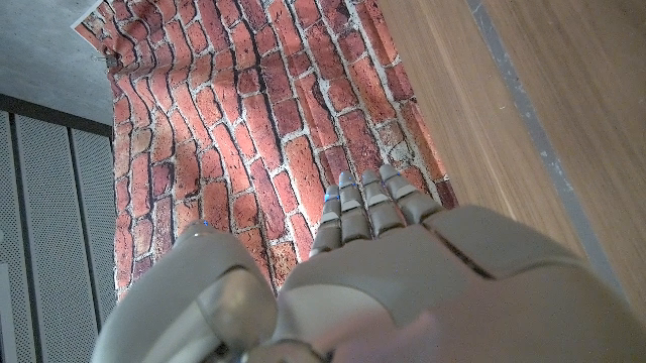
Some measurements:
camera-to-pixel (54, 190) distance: 110.1 centimetres
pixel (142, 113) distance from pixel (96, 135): 97.9 centimetres
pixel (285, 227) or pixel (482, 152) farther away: pixel (285, 227)
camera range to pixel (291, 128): 52.2 centimetres
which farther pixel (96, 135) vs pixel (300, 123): pixel (96, 135)
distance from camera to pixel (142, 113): 73.4 centimetres
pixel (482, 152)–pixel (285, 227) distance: 40.7 centimetres
